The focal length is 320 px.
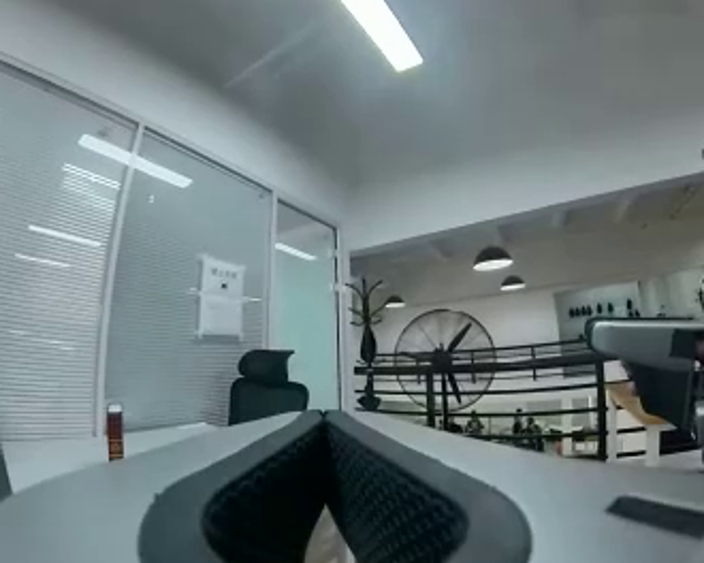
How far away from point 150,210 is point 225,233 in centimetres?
51.0

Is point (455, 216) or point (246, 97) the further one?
point (455, 216)

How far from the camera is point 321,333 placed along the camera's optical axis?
8.944 ft

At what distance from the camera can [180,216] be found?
1650mm

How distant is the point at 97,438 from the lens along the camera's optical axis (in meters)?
1.085

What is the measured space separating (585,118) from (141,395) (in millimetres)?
3698

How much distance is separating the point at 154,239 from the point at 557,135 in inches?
122.56

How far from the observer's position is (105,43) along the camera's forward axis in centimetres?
121.2

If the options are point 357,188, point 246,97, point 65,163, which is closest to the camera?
point 65,163

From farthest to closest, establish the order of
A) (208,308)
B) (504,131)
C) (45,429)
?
(504,131) → (208,308) → (45,429)

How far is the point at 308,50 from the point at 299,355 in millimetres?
2412

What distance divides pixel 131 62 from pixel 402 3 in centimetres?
193.4

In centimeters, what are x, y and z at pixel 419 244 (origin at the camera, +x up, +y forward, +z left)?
(35.1, 303.6, -64.3)

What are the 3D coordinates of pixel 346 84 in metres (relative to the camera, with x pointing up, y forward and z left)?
(1.855, 2.708, 0.025)

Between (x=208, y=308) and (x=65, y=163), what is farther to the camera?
(x=208, y=308)

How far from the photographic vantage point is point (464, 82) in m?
2.680

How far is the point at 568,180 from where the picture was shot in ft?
7.469

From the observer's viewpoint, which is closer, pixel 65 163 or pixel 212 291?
pixel 65 163

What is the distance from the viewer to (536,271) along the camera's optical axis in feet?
21.029

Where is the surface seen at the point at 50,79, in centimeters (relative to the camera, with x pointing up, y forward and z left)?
(94.7, 97.9, 143.1)

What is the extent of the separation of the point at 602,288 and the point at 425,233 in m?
5.442

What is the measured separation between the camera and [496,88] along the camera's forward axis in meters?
2.682

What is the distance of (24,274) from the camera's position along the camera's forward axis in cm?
94.4
